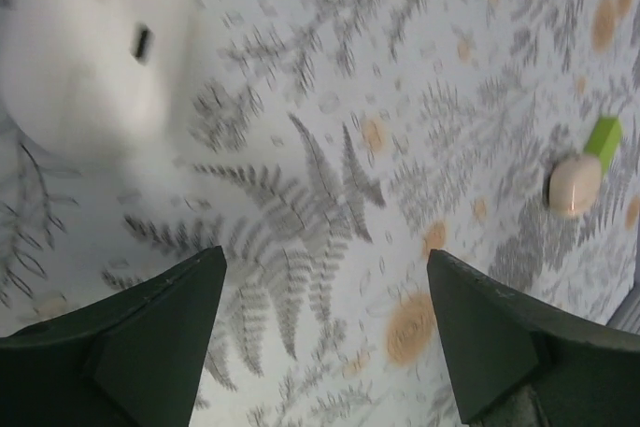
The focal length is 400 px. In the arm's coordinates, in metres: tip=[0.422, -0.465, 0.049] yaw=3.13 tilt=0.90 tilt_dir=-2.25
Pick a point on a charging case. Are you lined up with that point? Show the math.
Charging case: pixel (95, 46)
Going straight down, the gripper lands at: (282, 239)
Error right in the image ≈ -0.068 m
Error up in the image ≈ 0.066 m
Image right, in the arm's axes = (cos(yaw), sin(yaw)) = (cos(3.13), sin(3.13)) = (-1.000, 0.012)
Image up, in the arm's axes = (-sin(yaw), cos(yaw)) = (-0.012, -1.000)
Move = error right × image right + error up × image up = -0.068 × (-1.000, 0.012) + 0.066 × (-0.012, -1.000) = (0.067, -0.067) m
New position = tip + move = (0.422, -0.465) + (0.067, -0.067) = (0.489, -0.532) m
Length of the move = √(0.067² + (-0.067)²) = 0.095 m
Lined up (within 0.02 m)? 0.095 ≥ 0.02, so no
